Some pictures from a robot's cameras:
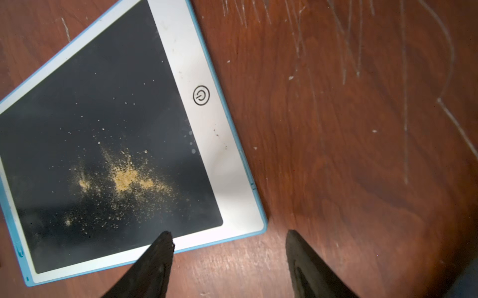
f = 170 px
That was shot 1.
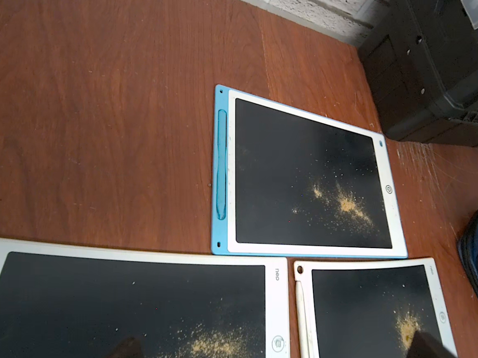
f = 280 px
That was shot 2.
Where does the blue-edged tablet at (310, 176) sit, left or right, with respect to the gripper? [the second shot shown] right
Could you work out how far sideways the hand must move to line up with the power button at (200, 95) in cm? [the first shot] 2.3 left
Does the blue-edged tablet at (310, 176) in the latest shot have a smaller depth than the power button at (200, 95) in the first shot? No
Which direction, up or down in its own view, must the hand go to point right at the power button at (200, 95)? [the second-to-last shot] up
